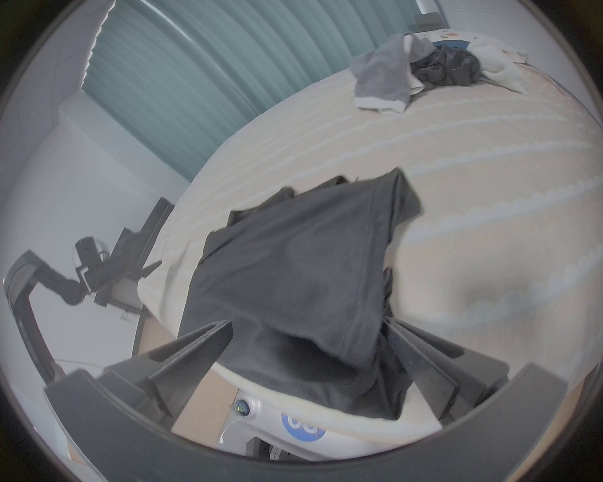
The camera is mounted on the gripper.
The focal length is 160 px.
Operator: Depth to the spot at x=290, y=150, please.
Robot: about 33.8 centimeters
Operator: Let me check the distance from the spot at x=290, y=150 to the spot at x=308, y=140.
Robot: about 4.8 centimeters
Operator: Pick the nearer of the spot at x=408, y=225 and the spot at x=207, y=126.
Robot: the spot at x=408, y=225
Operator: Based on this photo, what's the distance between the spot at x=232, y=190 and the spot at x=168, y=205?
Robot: about 230.9 centimeters
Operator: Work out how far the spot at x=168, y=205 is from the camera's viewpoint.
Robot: about 190.5 centimeters
